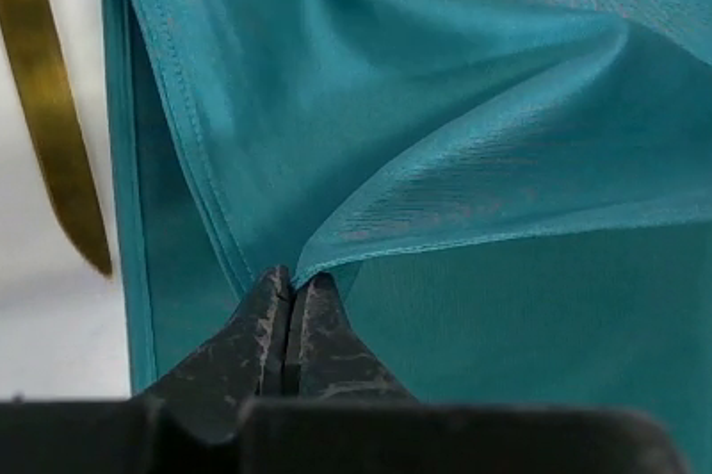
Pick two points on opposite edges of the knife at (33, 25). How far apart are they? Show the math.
True size ≈ 1.5 cm
Opposite edges: (2, 32), (52, 21)
Apparent size = √((52 - 2)² + (32 - 21)²) = 51 px
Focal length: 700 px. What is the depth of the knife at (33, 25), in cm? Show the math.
Depth = focal length × true size / apparent size = 700 × 1.5 / 51 = 20.6 cm
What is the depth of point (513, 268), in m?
0.242
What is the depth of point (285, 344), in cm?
10.2
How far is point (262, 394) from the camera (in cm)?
8.3
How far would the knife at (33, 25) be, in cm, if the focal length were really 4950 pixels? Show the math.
Depth = focal length × true size / apparent size = 4950 × 1.5 / 51 = 145.6 cm
